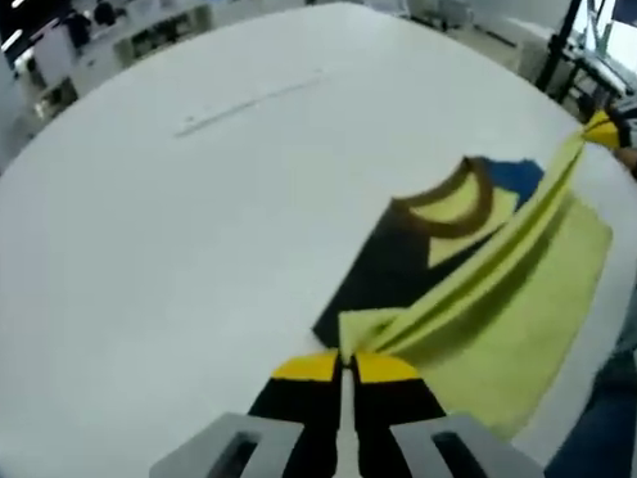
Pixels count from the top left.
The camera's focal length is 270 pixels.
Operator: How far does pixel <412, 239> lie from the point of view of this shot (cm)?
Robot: 23.0 cm, roughly.
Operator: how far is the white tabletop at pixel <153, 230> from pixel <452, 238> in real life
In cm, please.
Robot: Around 30.1 cm.
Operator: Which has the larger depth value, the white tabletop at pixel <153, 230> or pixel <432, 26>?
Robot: Pixel <432, 26> is farther.
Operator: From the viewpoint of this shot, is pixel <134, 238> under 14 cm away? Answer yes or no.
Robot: No.
